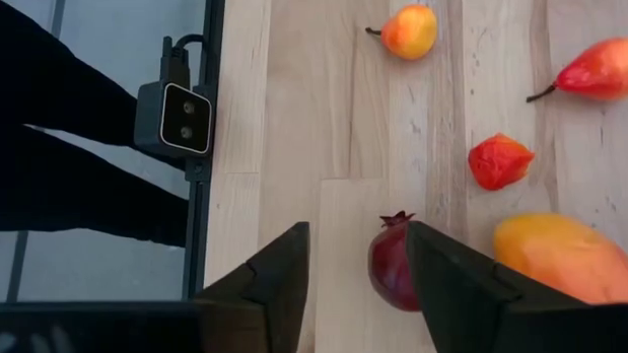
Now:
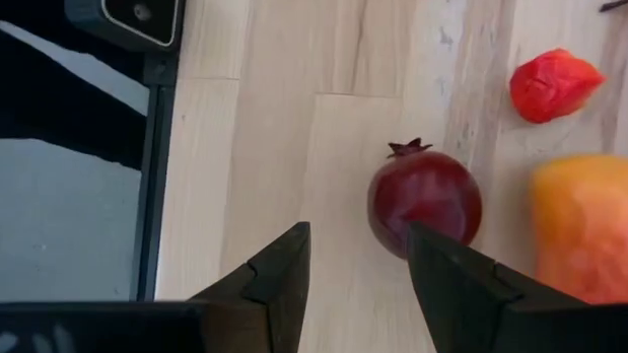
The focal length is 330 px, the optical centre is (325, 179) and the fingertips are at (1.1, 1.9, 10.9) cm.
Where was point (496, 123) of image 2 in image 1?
[464, 191]
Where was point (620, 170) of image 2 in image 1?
[553, 226]
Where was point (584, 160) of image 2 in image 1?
[528, 219]
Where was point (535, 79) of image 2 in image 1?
[482, 159]
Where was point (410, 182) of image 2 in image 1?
[397, 247]
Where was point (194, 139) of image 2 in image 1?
[227, 222]
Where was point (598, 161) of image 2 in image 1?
[537, 219]
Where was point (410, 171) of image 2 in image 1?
[396, 239]
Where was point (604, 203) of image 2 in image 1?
[544, 254]
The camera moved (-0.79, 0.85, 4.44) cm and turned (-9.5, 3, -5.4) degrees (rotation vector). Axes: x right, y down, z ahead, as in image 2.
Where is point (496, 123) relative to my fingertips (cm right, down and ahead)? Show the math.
Match in image 1: (464, 191)
Lens distortion: small
Corrected for the turn = (464, 191) rotated by (9.5, -3, 5.4) degrees = (445, 149)
Parallax in x = 445 - 496 = -51 px
Pixels from centre = 445 - 325 = 120 px
Depth = (focal length × move right - pixels from centre × move ahead) / parallax = (330 × (-0.79) - 120 × 4.44) / (-51) = (-260.7 - 532.8) / (-51) = -793.5 / (-51) = 15.6 cm
Right of the camera = (x - centre x) × depth / focal length = (496 - 325) × 15.6 / 330 = 8.1 cm
Down from the camera = (y - centre y) × depth / focal length = (123 - 179) × 15.6 / 330 = -2.6 cm
From the fingertips = (right, down, depth) - fingertips = (8.1, -2.6, 15.6) - (1.1, 1.9, 10.9) = (7.0, -4.5, 4.7) cm
Would closing now pinch that exact spot? no
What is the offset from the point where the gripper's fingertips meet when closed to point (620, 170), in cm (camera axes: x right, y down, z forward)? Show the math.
Match in image 1: (553, 226)
Lens distortion: small
Corrected for the turn = (553, 226) rotated by (9.5, -3, 5.4) degrees = (523, 190)
Parallax in x = 523 - 620 = -97 px
Pixels from centre = 523 - 325 = 198 px
Depth = (focal length × move right - pixels from centre × move ahead) / parallax = (330 × (-0.79) - 198 × 4.44) / (-97) = (-260.7 - 879.12) / (-97) = -1139.82 / (-97) = 11.8 cm
Right of the camera ≈ 10.7 cm
Down from the camera ≈ -0.3 cm
From the fingertips = (right, down, depth) - fingertips = (10.7, -0.3, 11.8) - (1.1, 1.9, 10.9) = (9.6, -2.2, 0.9) cm
Would closing now pinch that exact spot? no
